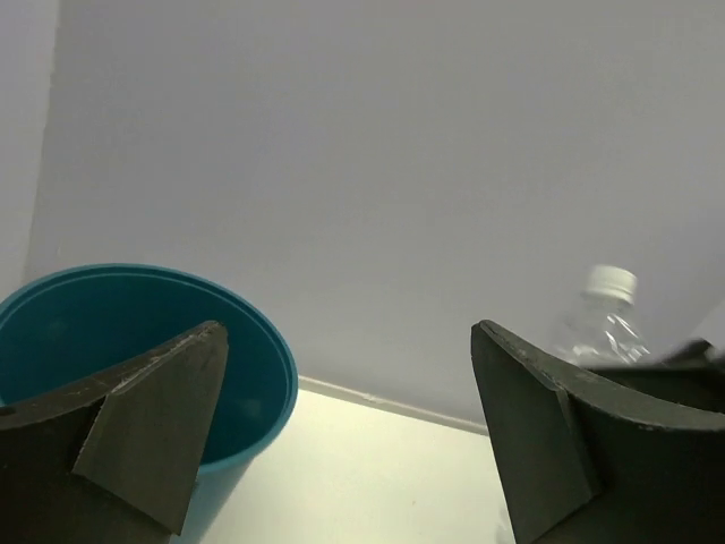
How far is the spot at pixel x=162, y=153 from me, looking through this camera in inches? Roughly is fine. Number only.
24

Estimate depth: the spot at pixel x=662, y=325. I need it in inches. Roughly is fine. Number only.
34

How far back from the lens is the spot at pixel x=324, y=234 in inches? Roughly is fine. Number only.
27

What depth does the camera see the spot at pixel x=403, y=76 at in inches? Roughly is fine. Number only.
23

